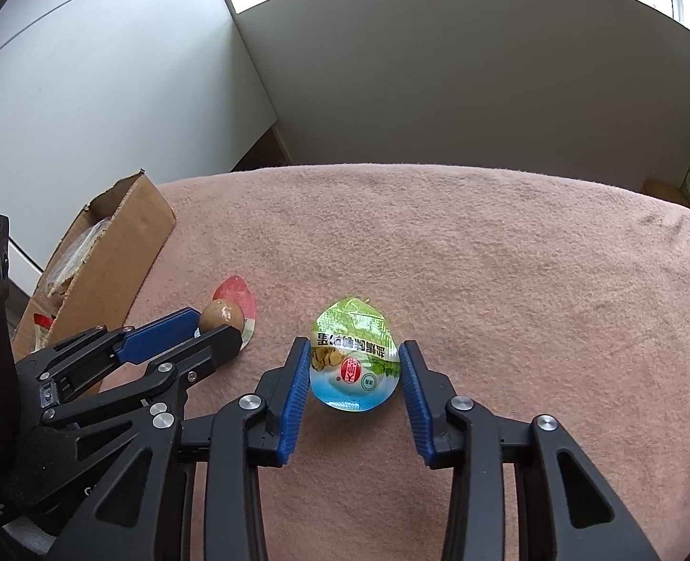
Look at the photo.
Which one is less deep in the scene, the pink cloth-covered table seen at 493,257 or the green snack pack seen at 354,360? Tell me briefly.

Going with the green snack pack.

Can you tell how far the spot at pixel 442,157 is from the camera (cm)? Tell me briefly.

I'd say 61.9 cm.

The spot at pixel 139,300 is how far from the camera (cm)? Tell me briefly.

I'd estimate 20.5 cm.

What's the z-distance of the spot at pixel 281,362 from the camera (cm)? Tell me briefly.

About 14.1 cm.

How much larger is the depth of the spot at pixel 187,87 than that of the spot at pixel 303,436 (cm)? Tell me briefly.

28.8 cm more distance.

